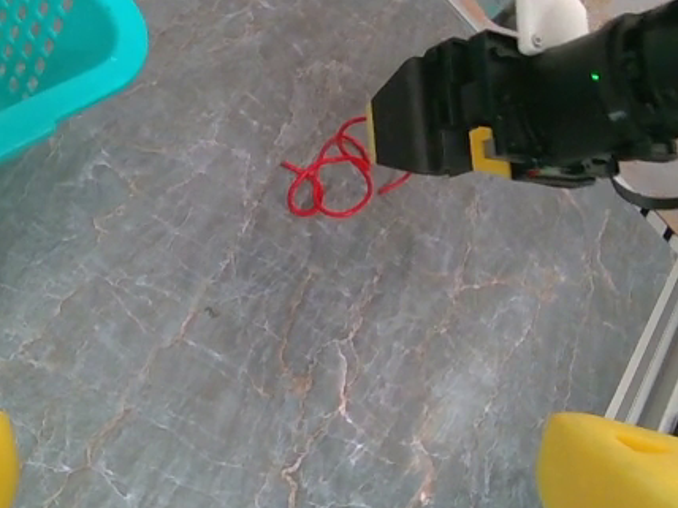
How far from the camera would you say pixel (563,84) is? 282 millimeters.
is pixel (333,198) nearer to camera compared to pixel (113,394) Nope.
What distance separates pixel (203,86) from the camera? 380 millimeters.
